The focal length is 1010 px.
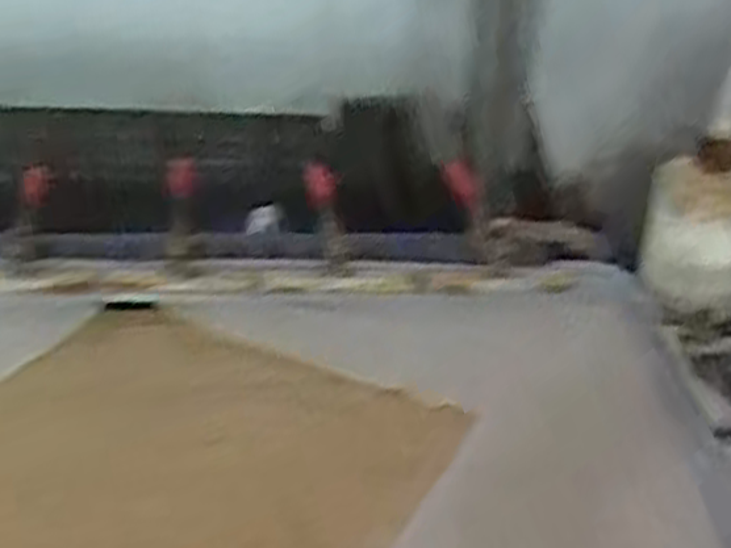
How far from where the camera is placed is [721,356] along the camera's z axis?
2.861ft

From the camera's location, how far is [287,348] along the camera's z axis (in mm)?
928

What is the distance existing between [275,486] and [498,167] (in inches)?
56.00

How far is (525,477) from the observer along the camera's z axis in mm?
811

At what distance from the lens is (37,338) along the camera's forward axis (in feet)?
3.178

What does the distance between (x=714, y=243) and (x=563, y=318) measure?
17.2 cm

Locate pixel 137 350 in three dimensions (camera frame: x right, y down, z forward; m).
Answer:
(-0.216, 0.072, 0.947)

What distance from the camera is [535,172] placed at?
2226 millimetres

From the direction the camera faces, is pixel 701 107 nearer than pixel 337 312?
No

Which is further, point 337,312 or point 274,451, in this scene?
point 337,312

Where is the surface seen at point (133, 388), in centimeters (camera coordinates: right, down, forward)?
(-20.9, 10.3, 89.8)

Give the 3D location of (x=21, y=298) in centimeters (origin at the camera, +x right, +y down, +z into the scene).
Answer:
(-34.5, 2.5, 100.0)

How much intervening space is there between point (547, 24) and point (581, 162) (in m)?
0.350

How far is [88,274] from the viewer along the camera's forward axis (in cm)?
101.9

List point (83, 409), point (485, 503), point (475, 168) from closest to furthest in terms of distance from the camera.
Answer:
point (485, 503) → point (83, 409) → point (475, 168)

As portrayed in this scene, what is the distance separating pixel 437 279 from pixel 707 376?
298mm

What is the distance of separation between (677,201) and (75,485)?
0.635 metres

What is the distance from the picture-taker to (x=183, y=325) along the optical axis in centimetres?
96.7

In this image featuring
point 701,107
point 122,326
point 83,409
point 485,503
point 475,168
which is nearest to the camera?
point 485,503

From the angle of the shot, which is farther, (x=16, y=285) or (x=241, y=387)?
(x=16, y=285)

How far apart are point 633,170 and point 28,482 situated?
6.624 feet

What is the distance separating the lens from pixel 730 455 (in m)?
0.789

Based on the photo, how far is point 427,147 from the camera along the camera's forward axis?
2.290 metres
